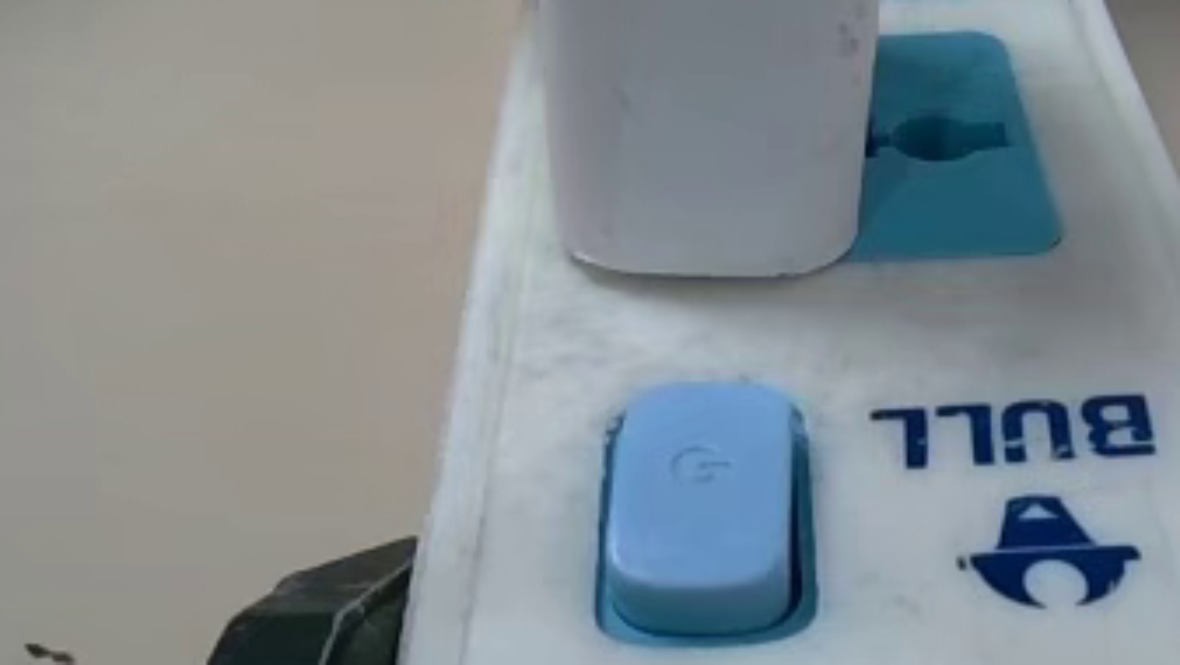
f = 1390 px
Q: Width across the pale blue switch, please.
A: 1.1 cm
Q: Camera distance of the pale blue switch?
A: 7.9 cm
